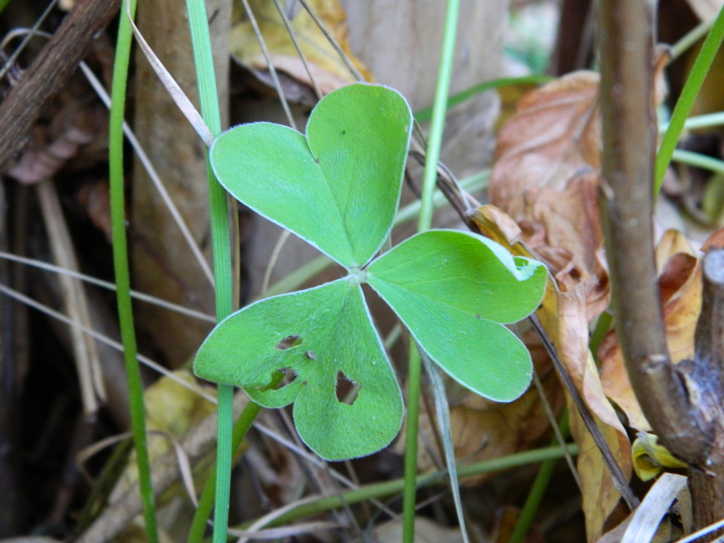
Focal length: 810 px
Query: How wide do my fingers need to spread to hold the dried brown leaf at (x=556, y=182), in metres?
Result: 0.016 m.
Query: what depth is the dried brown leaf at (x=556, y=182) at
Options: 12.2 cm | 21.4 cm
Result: 12.2 cm
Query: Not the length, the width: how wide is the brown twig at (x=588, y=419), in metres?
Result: 0.001 m.
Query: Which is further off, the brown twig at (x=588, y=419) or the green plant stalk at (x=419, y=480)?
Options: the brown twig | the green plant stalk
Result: the green plant stalk
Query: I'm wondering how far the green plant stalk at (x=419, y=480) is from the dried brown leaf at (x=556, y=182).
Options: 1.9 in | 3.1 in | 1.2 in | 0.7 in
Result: 1.9 in
